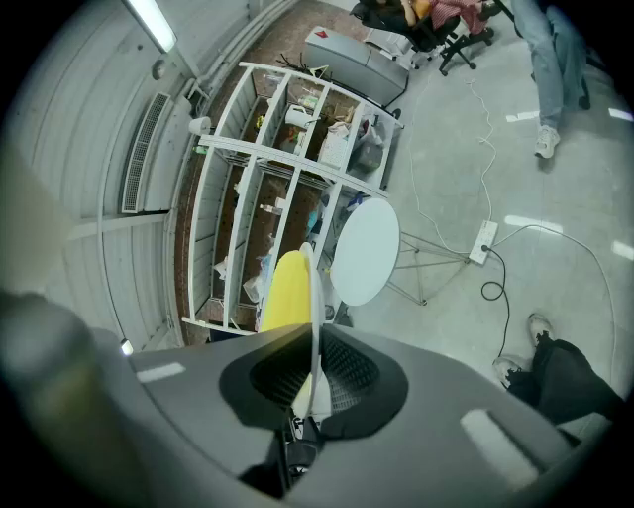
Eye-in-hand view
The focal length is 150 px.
**Question:** whats closer to the camera point (441, 203) or point (402, 149)
**Answer:** That's point (441, 203).

**Question:** whats closer to the camera point (337, 316) or point (388, 199)
**Answer:** That's point (388, 199).

**Question:** whats closer to the camera point (194, 317) or point (431, 193)
**Answer:** That's point (431, 193).

**Question:** Camera distance of point (183, 304)? Roughly is fine.
**Answer:** Close to 1.9 metres.

**Question:** Measure the straight-line distance from point (183, 304) to point (388, 199). Roughly is fine.
**Answer:** roughly 3.3 metres

**Question:** How much is the distance from point (194, 317) to point (337, 316)? Roughly is fine.
**Answer:** ~1.7 metres

**Question:** What distance is there between point (441, 203) and point (402, 149)? Roughly is fine.
**Answer:** They're about 0.9 metres apart.

